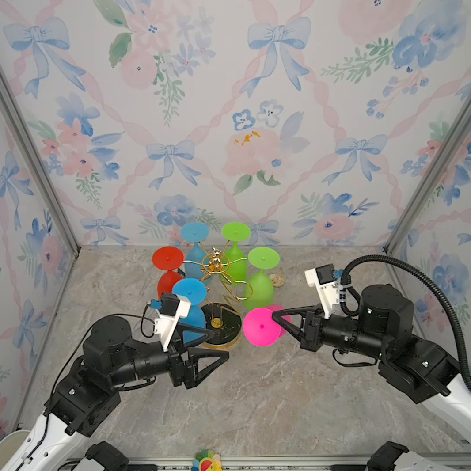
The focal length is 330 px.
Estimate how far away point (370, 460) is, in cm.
69.0
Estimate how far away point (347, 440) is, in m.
0.82
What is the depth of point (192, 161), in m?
1.01
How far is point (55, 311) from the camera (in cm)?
111.6
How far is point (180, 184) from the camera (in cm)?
106.3
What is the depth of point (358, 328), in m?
0.54
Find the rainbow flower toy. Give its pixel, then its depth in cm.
(207, 467), 76.7 cm
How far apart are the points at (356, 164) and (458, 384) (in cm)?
75.7
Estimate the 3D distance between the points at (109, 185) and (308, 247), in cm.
73.5
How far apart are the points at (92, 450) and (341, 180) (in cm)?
101.3
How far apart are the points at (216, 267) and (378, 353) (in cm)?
39.4
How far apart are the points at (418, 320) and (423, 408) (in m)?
0.34
